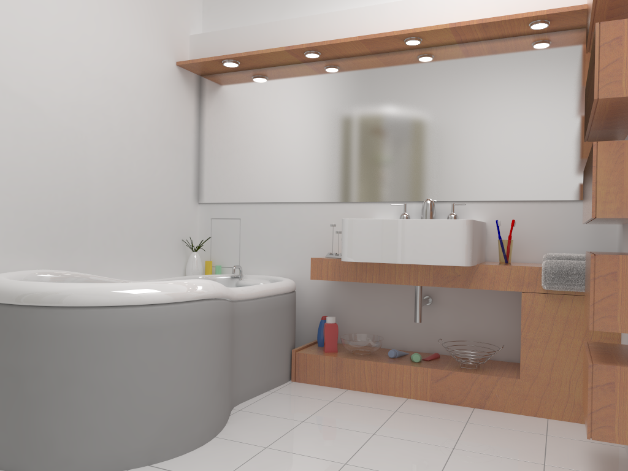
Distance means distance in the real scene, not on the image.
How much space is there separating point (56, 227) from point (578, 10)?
2.75m

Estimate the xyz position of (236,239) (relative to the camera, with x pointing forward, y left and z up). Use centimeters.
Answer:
(367, 52, -3)

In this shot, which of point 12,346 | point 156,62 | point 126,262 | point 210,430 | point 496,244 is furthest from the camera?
point 156,62

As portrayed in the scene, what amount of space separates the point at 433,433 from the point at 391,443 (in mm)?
230

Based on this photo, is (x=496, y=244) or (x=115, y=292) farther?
(x=496, y=244)

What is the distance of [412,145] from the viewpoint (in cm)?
317

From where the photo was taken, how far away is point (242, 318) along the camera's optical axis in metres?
2.68

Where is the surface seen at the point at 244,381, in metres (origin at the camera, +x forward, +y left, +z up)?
(2.70, 0.35, -0.72)

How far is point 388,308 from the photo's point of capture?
3.23 m

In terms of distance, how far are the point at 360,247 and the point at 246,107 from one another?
1464mm

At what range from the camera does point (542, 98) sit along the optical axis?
2878 mm

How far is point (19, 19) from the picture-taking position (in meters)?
2.53

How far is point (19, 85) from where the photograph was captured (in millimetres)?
2532

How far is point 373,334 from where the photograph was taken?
3.27m

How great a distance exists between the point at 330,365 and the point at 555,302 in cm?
120

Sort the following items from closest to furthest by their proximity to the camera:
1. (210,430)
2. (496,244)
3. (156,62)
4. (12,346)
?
(12,346), (210,430), (496,244), (156,62)

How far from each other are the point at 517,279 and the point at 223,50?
2322 mm

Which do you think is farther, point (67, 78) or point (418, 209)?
point (418, 209)

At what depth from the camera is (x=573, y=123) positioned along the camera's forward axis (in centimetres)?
282

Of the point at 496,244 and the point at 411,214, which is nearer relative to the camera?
the point at 496,244

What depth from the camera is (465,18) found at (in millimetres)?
2918

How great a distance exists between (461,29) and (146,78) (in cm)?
185

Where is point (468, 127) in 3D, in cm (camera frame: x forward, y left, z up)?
(303, -86, 60)
